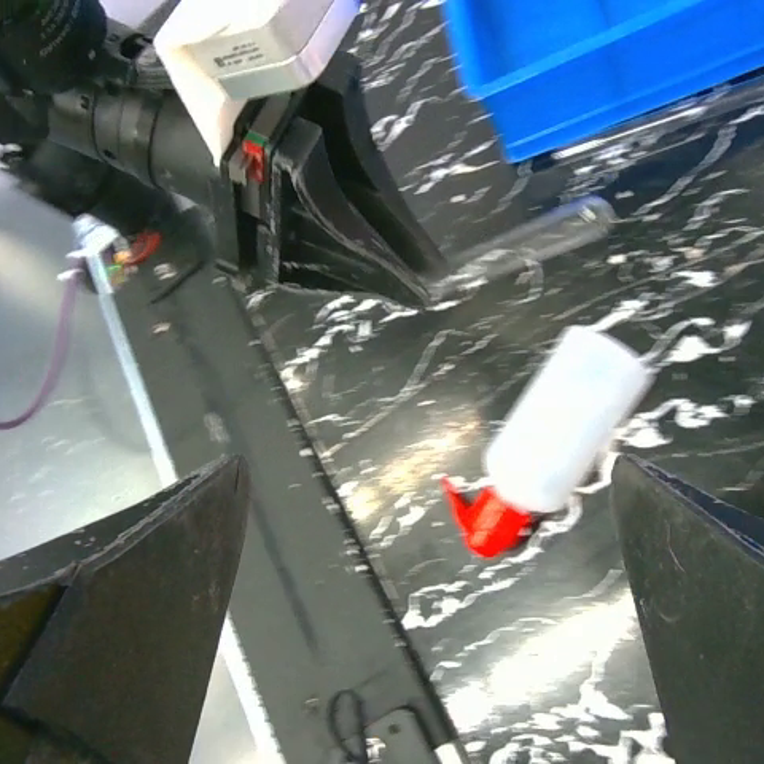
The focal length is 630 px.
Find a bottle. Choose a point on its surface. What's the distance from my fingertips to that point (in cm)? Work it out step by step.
Where the fingertips would meet: at (428, 470), depth ~ 14.9 cm
Bottle: at (565, 417), depth ~ 35.9 cm
Forward = object depth - fingertip depth = 35.9 - 14.9 = 21.0 cm
Right of the fingertips ~ 7.6 cm
Down from the fingertips ~ -0.3 cm
Total distance = sqrt(forward**2 + right**2 + down**2) = sqrt(21.0**2 + 7.6**2 + (-0.3)**2) = 22.3 cm
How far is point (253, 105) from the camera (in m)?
0.225
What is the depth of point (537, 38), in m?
0.491
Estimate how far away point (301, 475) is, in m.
0.477
